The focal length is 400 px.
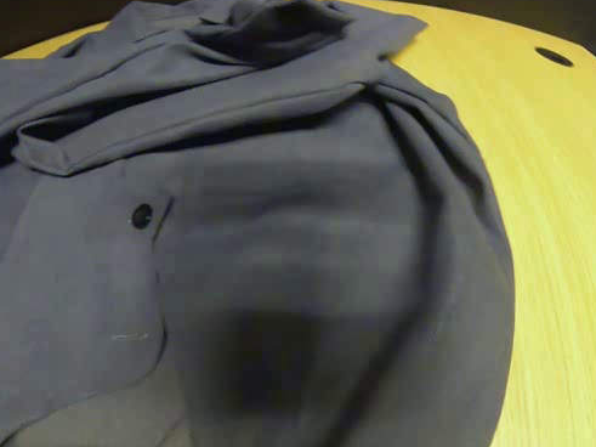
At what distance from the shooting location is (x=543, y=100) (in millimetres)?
308

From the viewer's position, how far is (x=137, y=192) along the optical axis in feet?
0.655

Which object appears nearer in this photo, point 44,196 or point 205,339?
point 205,339

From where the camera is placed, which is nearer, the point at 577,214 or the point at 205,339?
the point at 205,339

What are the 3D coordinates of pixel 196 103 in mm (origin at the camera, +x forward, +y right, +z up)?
(240, -65, 92)

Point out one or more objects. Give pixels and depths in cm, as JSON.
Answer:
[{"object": "garment", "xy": [253, 230], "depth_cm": 17.9}]

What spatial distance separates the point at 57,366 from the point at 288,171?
0.156 m

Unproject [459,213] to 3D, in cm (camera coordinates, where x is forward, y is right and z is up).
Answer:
(18.1, 7.9, 0.9)

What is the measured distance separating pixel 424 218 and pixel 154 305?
13.2cm

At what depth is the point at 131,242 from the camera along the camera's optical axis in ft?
0.579

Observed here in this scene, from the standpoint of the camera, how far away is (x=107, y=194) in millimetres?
201

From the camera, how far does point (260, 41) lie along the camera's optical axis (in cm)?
26.1

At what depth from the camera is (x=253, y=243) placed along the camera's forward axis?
173 mm

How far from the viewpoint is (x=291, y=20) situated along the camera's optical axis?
239mm

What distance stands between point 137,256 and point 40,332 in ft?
0.204

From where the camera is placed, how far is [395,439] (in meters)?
0.116

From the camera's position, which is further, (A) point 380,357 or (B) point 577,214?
(B) point 577,214

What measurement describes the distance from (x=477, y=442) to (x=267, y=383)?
88 mm
